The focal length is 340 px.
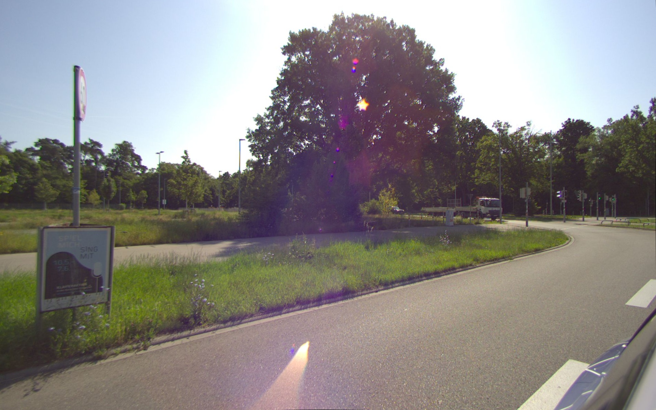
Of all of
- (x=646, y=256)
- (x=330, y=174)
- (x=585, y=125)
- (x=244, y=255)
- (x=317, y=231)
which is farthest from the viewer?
(x=585, y=125)

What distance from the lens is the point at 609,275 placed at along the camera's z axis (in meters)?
7.42

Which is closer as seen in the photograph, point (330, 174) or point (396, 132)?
point (330, 174)

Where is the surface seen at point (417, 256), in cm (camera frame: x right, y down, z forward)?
(255, 144, 928)

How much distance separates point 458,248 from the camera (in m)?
10.5

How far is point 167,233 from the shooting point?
12.5 meters

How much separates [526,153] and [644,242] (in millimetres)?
41397

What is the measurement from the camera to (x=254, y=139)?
3492 cm

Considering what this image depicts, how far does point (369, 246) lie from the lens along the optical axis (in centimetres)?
1013

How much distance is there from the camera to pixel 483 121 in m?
72.9

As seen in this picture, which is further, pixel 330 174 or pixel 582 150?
pixel 582 150

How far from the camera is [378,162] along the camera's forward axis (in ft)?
124

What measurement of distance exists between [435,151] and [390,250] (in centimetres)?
2357

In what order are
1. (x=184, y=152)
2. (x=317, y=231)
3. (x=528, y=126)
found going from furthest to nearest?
(x=528, y=126), (x=184, y=152), (x=317, y=231)

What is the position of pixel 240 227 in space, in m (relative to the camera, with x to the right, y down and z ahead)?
(-3.53, 1.10, 14.43)

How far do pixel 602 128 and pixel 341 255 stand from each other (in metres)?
83.7

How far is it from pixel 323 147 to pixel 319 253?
20991mm

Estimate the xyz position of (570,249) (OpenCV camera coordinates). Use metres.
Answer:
(8.99, 1.68, 12.36)

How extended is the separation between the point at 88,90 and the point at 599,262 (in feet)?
38.9

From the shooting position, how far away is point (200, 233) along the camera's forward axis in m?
13.1

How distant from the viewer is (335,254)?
8.70 meters

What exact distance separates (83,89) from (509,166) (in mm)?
58829

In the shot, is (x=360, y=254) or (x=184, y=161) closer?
(x=360, y=254)
